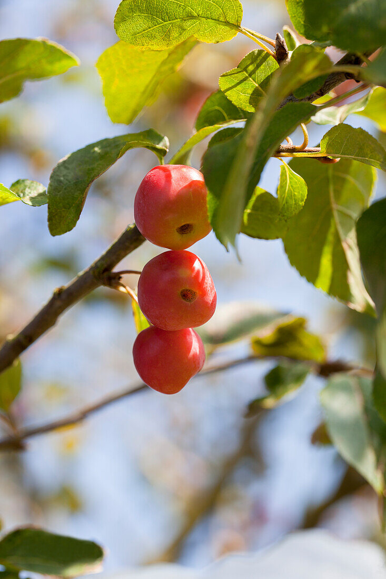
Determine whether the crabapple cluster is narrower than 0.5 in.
no

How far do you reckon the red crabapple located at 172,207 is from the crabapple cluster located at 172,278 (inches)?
Best guess: 1.0 in.

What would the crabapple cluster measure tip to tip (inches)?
around 3.2 in

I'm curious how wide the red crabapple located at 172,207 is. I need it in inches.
I'd put it at 1.1 in.

